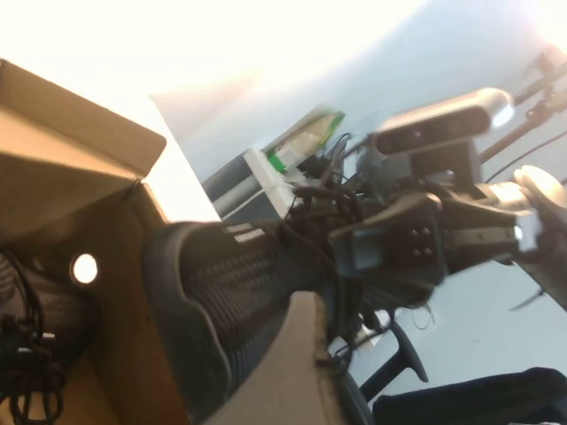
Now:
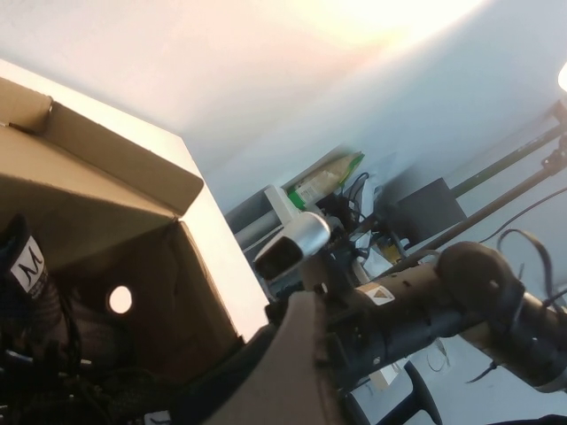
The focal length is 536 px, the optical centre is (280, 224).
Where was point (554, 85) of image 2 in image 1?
[534, 39]
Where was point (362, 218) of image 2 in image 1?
[345, 179]
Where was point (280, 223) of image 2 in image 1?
[260, 188]
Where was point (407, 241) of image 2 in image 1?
hidden
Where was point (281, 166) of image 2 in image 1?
[259, 128]
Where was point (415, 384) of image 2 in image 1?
[400, 343]
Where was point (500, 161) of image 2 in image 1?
hidden
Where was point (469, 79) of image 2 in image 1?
[450, 31]
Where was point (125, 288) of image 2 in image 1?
[89, 256]
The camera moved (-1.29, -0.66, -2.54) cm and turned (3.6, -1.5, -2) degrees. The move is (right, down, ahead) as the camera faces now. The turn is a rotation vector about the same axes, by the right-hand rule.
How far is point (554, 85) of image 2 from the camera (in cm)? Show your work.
Same point in image 1: (534, 39)
Lens distortion: small
Without the rotation = (534, 39) rotated by (-3.6, 1.5, 2) degrees = (552, 83)
Disparity in x = 552 - 554 = -2 px, too small to triangulate
Depth by eye: about 203.2 cm
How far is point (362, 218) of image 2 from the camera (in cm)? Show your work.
Same point in image 1: (345, 179)
Lens distortion: small
Without the rotation = (345, 179) rotated by (-3.6, 1.5, 2) degrees = (360, 215)
Disparity in y = 215 - 218 = -3 px, too small to triangulate
Depth by eye: about 181.0 cm
